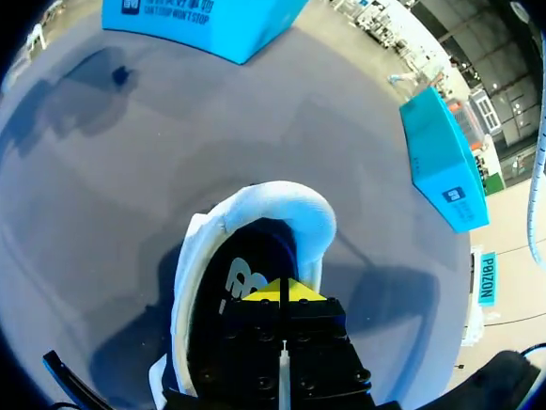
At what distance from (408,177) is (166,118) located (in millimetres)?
446

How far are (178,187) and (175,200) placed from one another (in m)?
0.013

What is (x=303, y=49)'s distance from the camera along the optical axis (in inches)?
13.32

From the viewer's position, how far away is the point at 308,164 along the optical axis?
0.240m

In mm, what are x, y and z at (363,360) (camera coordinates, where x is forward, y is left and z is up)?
(192, -123, -220)

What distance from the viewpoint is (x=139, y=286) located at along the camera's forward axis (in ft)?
0.432

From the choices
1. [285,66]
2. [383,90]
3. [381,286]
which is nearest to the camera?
[381,286]

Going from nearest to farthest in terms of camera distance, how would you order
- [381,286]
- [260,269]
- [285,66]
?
[260,269] < [381,286] < [285,66]

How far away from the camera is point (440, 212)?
397 millimetres

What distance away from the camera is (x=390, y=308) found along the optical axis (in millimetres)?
235

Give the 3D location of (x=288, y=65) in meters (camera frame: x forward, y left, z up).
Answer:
(0.292, -0.025, 0.252)

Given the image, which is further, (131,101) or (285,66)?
(285,66)

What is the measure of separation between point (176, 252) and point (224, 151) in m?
0.111

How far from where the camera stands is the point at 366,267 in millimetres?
234

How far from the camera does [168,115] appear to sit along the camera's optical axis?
0.183m

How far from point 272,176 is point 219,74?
0.552 feet

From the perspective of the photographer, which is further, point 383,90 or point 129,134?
point 383,90

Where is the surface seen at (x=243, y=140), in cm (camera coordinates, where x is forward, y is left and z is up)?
(21.2, 3.3, 7.2)

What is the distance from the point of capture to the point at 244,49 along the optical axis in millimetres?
219

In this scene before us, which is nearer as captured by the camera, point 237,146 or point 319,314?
point 319,314

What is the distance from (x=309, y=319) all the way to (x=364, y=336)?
0.225m

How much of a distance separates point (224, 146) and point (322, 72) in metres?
0.289

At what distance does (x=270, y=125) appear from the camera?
233mm
